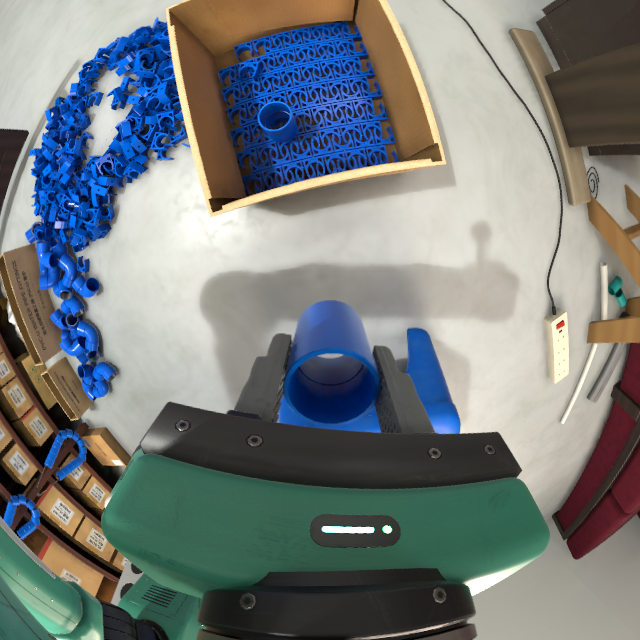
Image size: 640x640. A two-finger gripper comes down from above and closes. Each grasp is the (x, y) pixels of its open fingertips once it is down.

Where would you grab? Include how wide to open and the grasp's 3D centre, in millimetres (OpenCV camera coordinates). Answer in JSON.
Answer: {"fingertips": [[93, 268], [93, 302]], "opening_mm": 85, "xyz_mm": [-520, -78, 479]}

